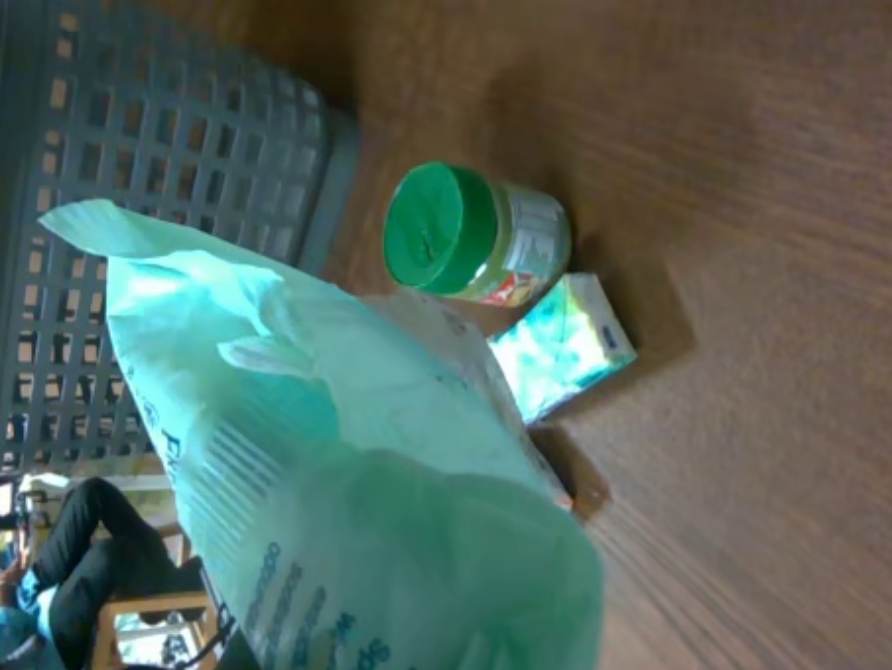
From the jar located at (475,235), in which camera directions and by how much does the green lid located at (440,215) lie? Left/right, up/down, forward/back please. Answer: 0.6 in to the left, 0.5 in up, 0.4 in forward
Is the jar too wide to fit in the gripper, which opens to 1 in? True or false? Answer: true
